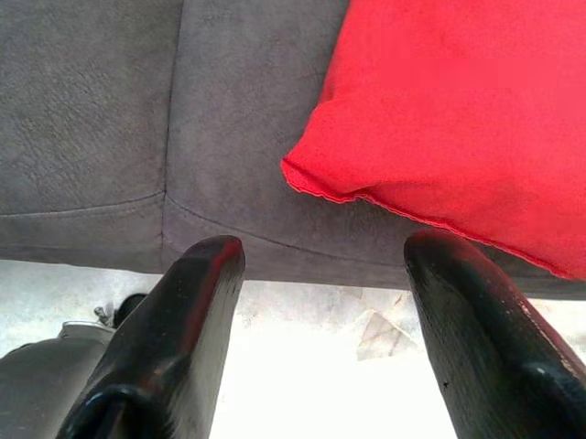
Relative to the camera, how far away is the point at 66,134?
0.248 m

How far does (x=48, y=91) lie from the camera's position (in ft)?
0.787

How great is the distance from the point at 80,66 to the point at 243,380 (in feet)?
1.856

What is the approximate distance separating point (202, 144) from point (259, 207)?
0.064 meters

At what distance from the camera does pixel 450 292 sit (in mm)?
73

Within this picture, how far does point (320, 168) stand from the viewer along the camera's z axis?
8.09 inches

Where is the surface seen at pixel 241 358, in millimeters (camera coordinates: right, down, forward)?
(-91, 259, 649)

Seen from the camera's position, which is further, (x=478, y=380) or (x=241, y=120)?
(x=241, y=120)

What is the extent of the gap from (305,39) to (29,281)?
598 millimetres

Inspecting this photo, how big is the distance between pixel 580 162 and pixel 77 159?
1.014 ft

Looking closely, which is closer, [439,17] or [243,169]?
[439,17]

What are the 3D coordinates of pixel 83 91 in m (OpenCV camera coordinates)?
(-0.140, -0.081, 0.247)

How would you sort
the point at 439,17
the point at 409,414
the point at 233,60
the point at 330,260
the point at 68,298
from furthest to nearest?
the point at 409,414 > the point at 68,298 > the point at 330,260 > the point at 233,60 > the point at 439,17

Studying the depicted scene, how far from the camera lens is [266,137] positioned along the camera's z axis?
274 millimetres

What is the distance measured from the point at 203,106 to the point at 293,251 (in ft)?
0.446

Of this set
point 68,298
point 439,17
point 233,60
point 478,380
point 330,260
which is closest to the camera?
point 478,380

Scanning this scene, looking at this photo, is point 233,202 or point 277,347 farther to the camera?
point 277,347

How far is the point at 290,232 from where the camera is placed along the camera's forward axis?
12.10 inches

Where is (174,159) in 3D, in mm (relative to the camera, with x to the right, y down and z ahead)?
(-88, -39, 275)

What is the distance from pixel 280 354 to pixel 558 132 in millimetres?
584

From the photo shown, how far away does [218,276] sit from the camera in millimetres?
75

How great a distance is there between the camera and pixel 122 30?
0.252m

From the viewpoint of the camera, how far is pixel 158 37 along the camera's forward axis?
26.2 cm
